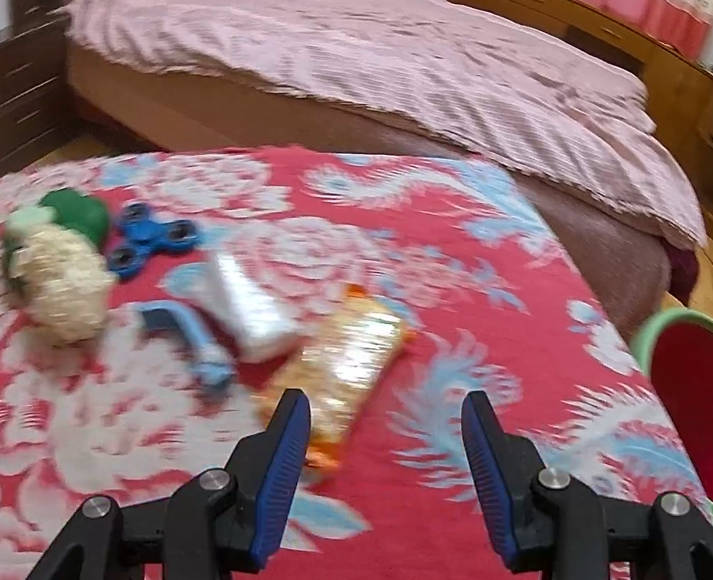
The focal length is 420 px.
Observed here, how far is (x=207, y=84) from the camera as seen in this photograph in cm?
81.7

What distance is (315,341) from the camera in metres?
0.21

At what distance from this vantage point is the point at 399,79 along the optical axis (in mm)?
724

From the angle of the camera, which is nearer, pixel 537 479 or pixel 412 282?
pixel 537 479

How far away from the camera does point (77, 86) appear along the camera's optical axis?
1.09 metres

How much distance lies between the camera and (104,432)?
0.585 feet

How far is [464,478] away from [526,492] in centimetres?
13.5

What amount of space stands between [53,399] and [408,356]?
0.688ft

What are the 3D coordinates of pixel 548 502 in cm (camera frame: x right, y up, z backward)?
(3.7, -4.2, -6.8)

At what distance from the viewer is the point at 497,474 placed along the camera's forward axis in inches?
3.13

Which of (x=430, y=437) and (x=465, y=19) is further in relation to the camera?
(x=465, y=19)

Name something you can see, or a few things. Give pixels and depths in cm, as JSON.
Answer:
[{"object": "orange snack packet", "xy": [353, 363], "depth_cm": 20.5}, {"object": "blue fidget spinner", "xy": [152, 245], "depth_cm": 26.0}, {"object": "white tube", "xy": [253, 306], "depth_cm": 21.4}]

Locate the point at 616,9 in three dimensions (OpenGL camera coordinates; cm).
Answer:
(178.4, 201.1, -202.7)

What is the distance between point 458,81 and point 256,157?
55.3 cm

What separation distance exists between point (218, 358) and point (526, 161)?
61.2 centimetres

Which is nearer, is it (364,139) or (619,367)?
(619,367)

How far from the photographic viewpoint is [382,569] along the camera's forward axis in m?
0.16

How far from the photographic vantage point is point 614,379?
25.0 centimetres
